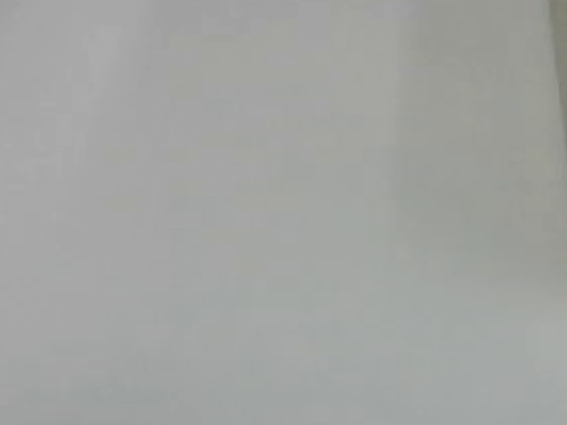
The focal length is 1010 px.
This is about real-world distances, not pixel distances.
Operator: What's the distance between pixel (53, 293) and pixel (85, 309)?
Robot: 1.8 centimetres
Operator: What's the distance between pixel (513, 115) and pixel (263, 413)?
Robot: 22.4 centimetres
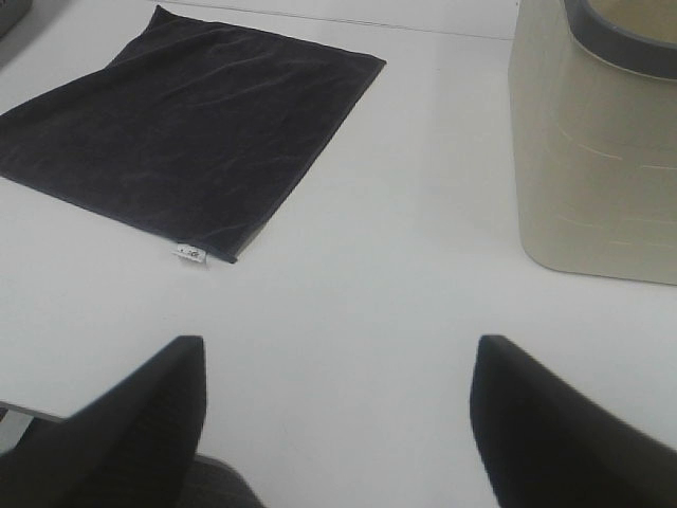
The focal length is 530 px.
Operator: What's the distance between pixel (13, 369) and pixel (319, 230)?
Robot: 25.0 centimetres
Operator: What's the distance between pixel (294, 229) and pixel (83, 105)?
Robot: 30.5 centimetres
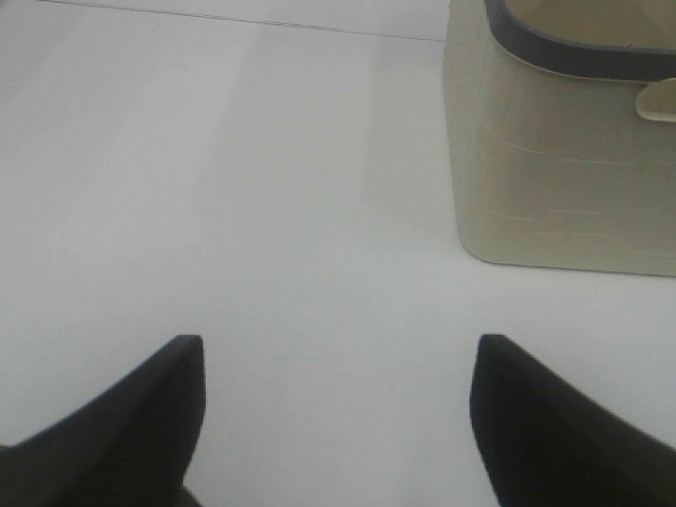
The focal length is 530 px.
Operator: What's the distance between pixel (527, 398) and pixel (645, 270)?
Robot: 40.7 centimetres
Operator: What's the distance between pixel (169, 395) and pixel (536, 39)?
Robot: 26.6 centimetres
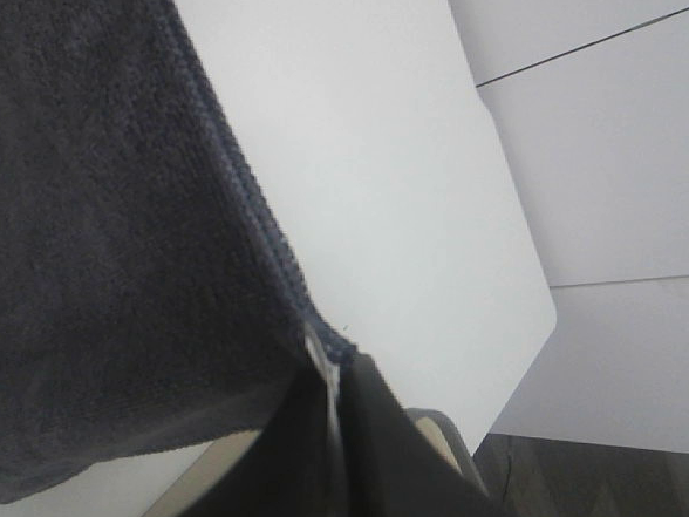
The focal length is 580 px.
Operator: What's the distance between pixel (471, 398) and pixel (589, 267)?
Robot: 32.3 centimetres
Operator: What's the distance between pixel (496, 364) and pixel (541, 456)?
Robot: 153.2 centimetres
